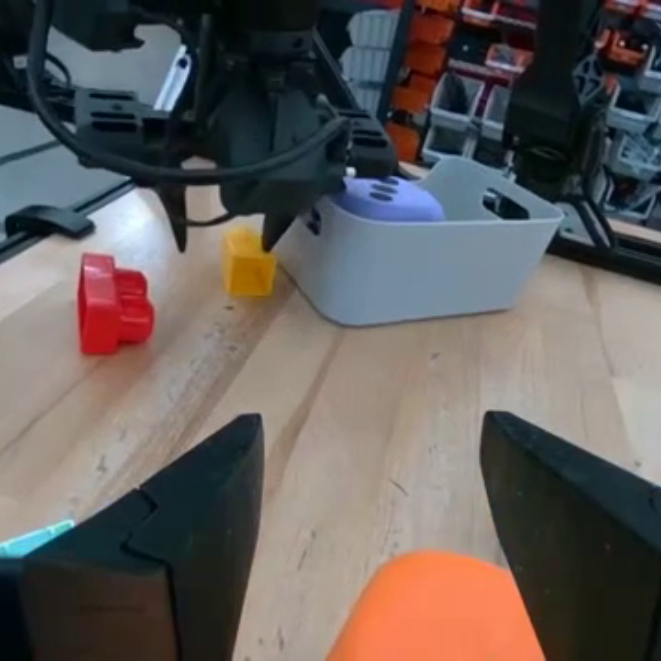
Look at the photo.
The left-right offset of the yellow block with respect to the end effector is 5.6 centimeters left.
With the gripper as reference, the translucent grey bin @ (380,272) sits to the right.
Counting only the direction the gripper points, the translucent grey bin @ (380,272) is ahead of the jaw tips by 27.9 centimeters.
